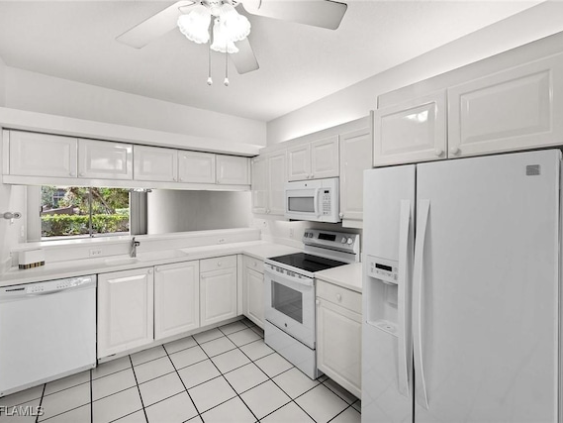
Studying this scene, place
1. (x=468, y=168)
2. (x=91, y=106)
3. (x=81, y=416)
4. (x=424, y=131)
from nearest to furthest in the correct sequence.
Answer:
(x=468, y=168) < (x=424, y=131) < (x=81, y=416) < (x=91, y=106)

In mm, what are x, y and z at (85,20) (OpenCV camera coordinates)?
(-1278, -1250, 1816)

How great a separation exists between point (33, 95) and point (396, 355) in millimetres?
3605

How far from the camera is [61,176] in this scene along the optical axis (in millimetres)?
2505

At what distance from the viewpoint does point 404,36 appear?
1.90 m

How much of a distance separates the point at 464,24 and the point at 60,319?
3.75 m

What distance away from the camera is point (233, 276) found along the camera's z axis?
3.22 m

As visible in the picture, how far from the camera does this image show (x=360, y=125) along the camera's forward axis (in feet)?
7.25

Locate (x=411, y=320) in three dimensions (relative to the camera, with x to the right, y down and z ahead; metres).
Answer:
(0.66, 0.55, 1.33)

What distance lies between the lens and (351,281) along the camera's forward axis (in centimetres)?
196

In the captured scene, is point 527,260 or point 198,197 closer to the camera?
point 527,260

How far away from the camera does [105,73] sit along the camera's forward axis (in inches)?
101

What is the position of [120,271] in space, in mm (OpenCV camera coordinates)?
(-1486, 560, 2553)

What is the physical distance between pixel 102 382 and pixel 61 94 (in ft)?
8.71

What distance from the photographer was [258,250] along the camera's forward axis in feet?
10.9

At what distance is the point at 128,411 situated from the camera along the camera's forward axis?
1977 millimetres

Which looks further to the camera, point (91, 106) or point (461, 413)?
point (91, 106)

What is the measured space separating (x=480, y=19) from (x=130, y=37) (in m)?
2.16

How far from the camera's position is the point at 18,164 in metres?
2.32

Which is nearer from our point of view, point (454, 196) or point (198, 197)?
point (454, 196)

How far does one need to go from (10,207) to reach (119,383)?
177 cm

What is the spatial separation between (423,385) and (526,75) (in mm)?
1504

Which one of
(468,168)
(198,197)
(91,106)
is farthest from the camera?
(198,197)
